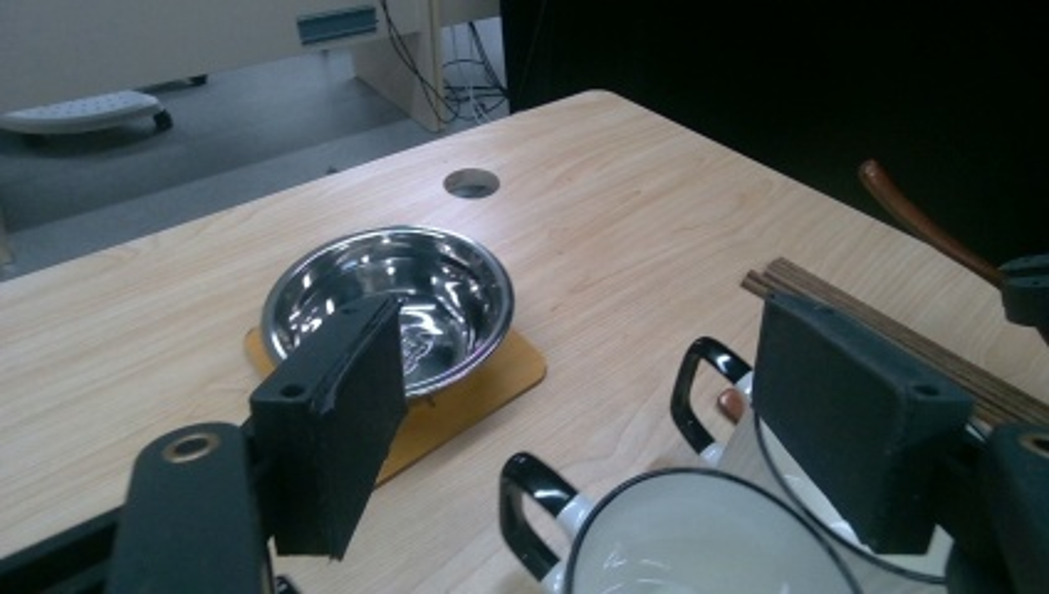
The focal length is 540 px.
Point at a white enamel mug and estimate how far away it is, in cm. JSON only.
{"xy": [686, 533], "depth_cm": 17.4}
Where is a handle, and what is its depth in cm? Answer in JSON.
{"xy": [708, 352], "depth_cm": 23.7}
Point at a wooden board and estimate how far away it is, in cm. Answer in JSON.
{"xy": [446, 414], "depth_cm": 29.8}
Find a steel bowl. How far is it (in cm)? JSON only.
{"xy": [424, 266], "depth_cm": 34.3}
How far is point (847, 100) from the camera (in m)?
1.117
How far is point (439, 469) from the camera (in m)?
0.278
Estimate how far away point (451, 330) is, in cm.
33.3
